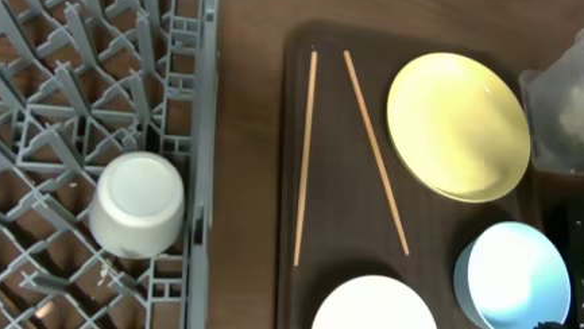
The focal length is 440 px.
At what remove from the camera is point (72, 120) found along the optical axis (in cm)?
40.6

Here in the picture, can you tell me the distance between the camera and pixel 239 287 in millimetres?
402

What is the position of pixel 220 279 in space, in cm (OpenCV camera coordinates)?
(-6.5, 10.7, 40.2)

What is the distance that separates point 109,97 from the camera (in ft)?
1.383

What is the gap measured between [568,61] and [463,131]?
136 mm

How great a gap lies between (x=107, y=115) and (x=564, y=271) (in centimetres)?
47.4

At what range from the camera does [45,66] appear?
42.2cm

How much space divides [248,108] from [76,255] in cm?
21.4

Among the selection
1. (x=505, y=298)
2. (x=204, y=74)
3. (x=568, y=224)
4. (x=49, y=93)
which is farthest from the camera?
(x=568, y=224)

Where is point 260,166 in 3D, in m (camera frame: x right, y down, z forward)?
(-0.031, 0.003, 0.448)

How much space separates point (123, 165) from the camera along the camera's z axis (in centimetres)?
31.4

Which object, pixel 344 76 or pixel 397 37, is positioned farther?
pixel 397 37

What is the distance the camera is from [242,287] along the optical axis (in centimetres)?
40.3

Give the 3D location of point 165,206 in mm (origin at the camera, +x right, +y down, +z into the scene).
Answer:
(-89, 30, 313)

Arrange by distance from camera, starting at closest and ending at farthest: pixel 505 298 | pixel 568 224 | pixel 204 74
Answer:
pixel 204 74 → pixel 505 298 → pixel 568 224

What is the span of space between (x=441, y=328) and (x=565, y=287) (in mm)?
133

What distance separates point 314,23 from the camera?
1.714 ft

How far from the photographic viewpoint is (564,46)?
606 millimetres

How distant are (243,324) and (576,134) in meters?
0.419

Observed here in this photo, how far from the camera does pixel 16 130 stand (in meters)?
0.395

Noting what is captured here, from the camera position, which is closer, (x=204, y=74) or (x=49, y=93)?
(x=204, y=74)

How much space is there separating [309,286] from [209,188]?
152 mm
